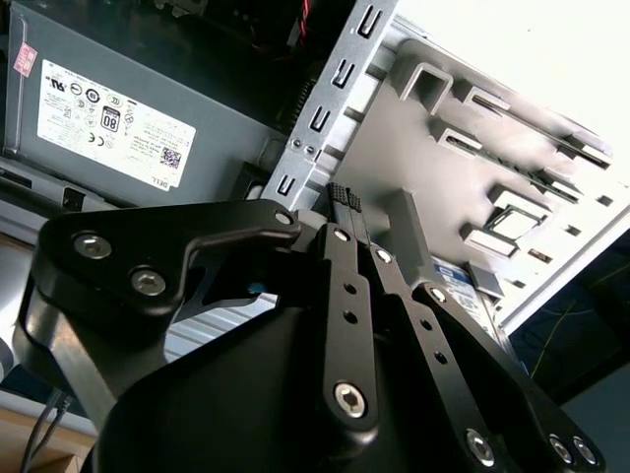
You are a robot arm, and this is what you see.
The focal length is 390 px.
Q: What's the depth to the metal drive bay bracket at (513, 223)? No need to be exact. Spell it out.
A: Thirty-eight centimetres
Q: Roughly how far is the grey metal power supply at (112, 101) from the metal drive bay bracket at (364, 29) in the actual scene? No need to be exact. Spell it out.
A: Thirteen centimetres
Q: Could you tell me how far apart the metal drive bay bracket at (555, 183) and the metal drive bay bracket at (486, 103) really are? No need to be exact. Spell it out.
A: Ten centimetres
